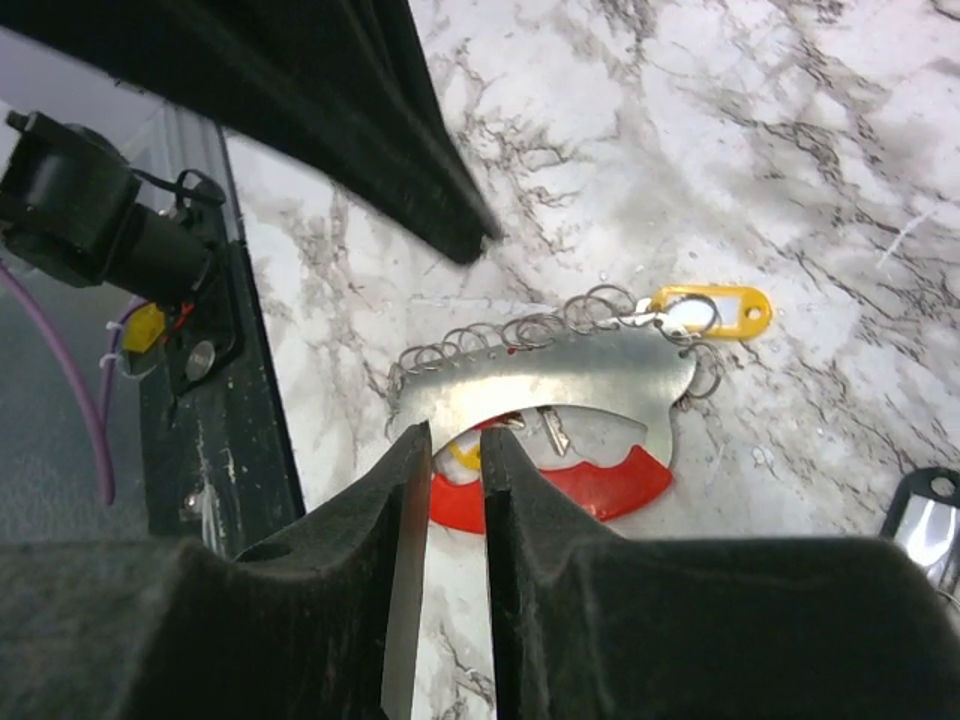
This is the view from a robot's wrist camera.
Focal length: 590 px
What's the forward offset of the yellow key near column 744, row 308 from the fingertips along the tool axis?

0.086 m.

For alignment with the yellow key near column 744, row 308, is a rightward move of the end effector required?

Yes.

